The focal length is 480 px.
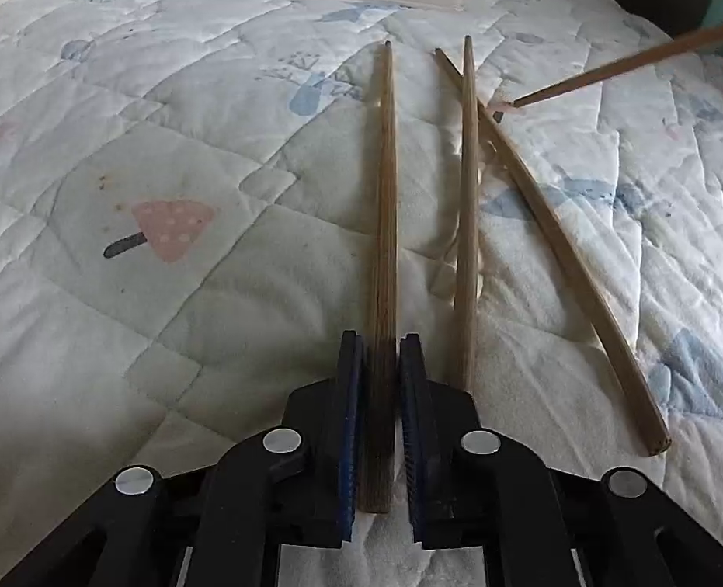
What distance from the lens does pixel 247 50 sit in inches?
8.86

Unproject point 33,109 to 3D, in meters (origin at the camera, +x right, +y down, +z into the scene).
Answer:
(-0.154, -0.079, 0.172)

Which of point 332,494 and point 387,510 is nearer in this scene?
point 332,494

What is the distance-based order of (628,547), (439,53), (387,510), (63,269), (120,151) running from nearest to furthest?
(628,547), (387,510), (63,269), (120,151), (439,53)

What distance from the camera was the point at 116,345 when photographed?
118 millimetres

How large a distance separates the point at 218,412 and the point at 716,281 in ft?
0.660

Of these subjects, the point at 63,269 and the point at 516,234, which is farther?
the point at 516,234

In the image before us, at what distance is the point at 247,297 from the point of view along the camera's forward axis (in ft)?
0.442

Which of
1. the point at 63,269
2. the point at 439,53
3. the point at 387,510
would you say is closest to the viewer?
the point at 387,510

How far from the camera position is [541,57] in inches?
11.12

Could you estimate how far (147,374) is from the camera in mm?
115

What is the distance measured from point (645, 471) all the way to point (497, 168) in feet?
0.437

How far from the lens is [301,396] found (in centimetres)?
10.0

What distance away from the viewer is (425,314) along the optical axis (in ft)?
0.461

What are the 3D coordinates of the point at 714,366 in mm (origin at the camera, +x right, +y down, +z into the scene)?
(129, 32, 141)

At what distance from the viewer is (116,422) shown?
0.346 ft

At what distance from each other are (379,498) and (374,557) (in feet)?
0.049

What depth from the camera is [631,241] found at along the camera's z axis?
0.578ft

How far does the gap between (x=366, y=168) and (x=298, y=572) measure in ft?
0.455

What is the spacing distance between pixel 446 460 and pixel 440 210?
0.109 metres

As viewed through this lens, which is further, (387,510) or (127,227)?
(127,227)

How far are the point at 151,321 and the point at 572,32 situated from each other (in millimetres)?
395

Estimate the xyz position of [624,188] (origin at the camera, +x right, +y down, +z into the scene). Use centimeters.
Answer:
(12.5, -4.7, 19.9)
